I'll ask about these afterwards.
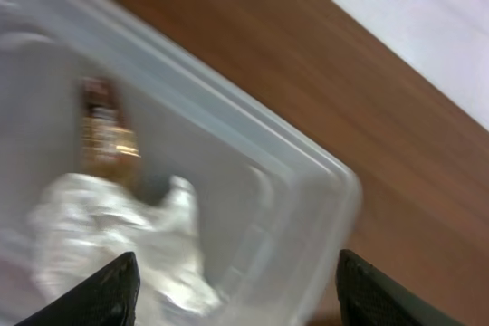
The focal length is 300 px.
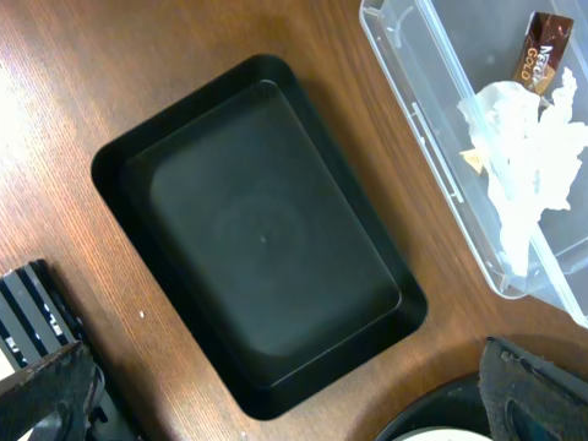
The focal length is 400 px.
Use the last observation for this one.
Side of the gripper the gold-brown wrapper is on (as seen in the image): right
